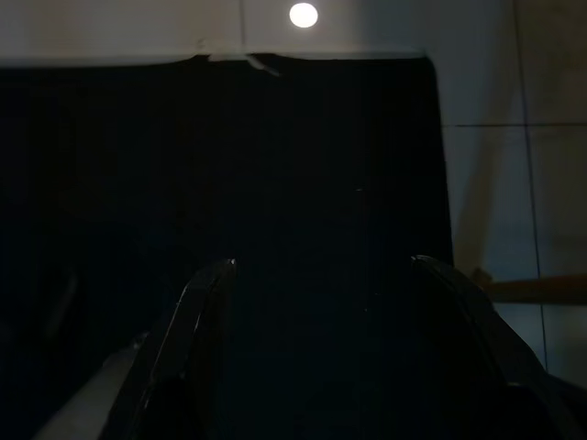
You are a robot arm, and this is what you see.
<question>Is pixel (548, 260) nearer to the camera than pixel (158, 324), or the other way round? Format: JSON</question>
<answer>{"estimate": "pixel (158, 324)"}</answer>
<question>i need the depth for pixel (529, 189)
(Unit: inches) No need to be exact. Format: JSON</question>
<answer>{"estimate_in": 33}</answer>
<question>Camera-to-pixel (475, 103) range? (Unit: inches) No need to be exact. Format: JSON</question>
<answer>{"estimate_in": 33}</answer>
<question>What's the range from the camera to pixel (543, 112)? (Unit: inches) No need to be exact. Format: JSON</question>
<answer>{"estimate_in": 34}</answer>
<question>Estimate depth: pixel (477, 106). (Unit: inches) No need to be exact. Format: JSON</question>
<answer>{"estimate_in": 33}</answer>
